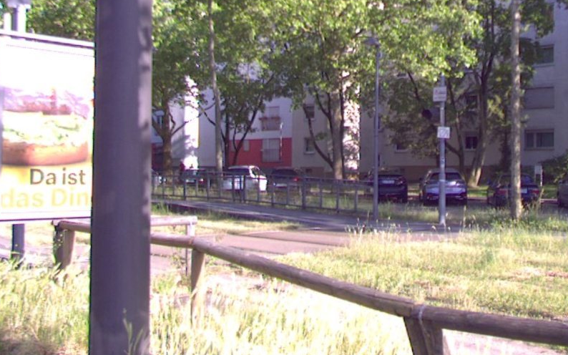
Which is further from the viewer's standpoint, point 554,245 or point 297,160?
point 297,160

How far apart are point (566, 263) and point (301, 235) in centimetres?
680

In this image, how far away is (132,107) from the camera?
4164 millimetres

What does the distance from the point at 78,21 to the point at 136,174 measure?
31429 millimetres

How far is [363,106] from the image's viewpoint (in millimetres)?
45919

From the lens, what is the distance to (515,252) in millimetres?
11360

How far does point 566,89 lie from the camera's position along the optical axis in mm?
44557

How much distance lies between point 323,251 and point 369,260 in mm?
1694

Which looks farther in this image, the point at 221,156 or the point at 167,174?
the point at 221,156

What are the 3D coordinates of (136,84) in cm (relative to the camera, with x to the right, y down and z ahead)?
(-81, -51, 417)

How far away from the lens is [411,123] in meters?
46.3

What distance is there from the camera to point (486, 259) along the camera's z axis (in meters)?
10.3

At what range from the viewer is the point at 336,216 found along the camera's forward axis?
19584 millimetres

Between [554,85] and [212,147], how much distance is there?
3306cm

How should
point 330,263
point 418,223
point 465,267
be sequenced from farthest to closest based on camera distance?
point 418,223
point 330,263
point 465,267

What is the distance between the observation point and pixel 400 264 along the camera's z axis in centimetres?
987

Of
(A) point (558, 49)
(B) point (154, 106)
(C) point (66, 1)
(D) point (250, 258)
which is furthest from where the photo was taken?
(A) point (558, 49)

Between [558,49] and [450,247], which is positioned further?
[558,49]

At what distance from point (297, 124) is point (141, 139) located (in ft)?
189

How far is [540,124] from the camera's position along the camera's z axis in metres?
45.9

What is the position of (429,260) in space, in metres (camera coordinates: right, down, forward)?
(2.04, 1.14, 9.86)

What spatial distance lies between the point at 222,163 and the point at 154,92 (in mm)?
64131

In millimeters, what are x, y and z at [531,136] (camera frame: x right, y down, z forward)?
(16863, -2708, 46984)
